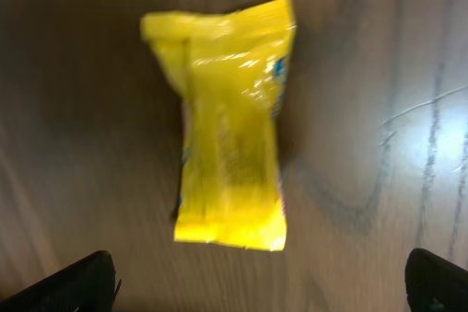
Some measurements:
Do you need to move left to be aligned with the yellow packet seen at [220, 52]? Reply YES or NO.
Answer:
YES
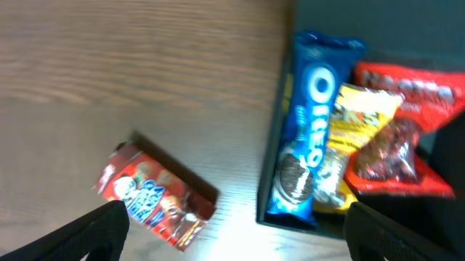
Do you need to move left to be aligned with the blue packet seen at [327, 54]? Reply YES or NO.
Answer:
NO
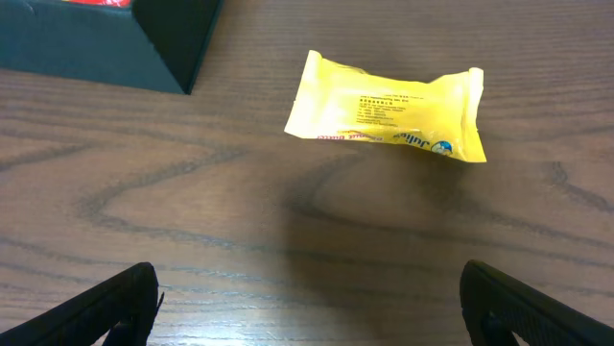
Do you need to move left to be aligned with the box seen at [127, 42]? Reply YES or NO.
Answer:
YES
